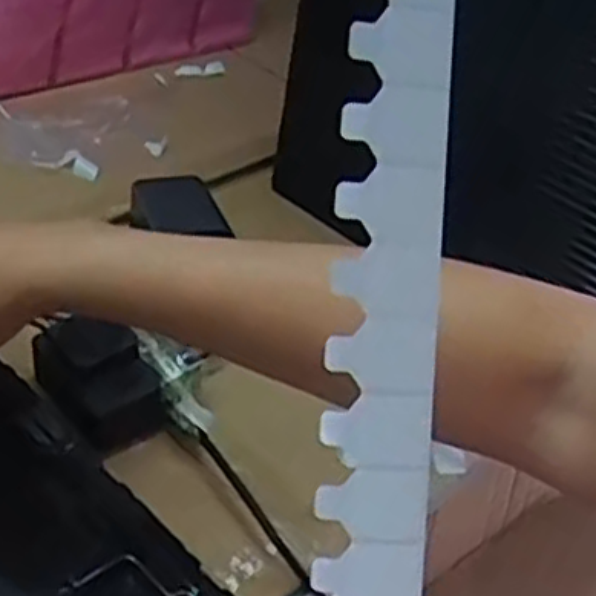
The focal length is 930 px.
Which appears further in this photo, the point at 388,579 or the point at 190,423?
the point at 190,423

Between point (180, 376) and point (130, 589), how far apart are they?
0.449 ft

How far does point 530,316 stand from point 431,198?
140 mm

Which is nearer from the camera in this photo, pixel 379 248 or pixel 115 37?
pixel 379 248

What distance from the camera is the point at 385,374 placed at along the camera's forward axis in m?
0.251

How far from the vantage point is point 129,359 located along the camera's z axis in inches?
20.92

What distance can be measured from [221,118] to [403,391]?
0.645 meters

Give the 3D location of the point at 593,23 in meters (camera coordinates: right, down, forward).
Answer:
(0.216, -0.200, 0.682)

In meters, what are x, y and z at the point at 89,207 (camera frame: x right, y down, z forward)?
(-0.163, -0.071, 0.722)

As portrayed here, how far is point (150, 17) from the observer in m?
0.864

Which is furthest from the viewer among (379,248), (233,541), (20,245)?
(233,541)

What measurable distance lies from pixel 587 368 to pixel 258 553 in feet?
0.722

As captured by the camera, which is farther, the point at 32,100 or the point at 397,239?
the point at 32,100

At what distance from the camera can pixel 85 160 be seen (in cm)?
72.6

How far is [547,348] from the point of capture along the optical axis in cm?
36.8

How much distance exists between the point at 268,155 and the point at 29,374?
12.19 inches

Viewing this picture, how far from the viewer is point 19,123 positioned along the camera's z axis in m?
0.745

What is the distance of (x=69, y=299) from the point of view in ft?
1.342

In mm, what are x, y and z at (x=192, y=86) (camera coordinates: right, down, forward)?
(-101, -201, 875)

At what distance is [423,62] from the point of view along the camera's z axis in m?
0.243

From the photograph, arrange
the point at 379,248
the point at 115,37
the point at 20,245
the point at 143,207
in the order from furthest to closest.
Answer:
the point at 115,37, the point at 143,207, the point at 20,245, the point at 379,248

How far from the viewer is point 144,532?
450 mm
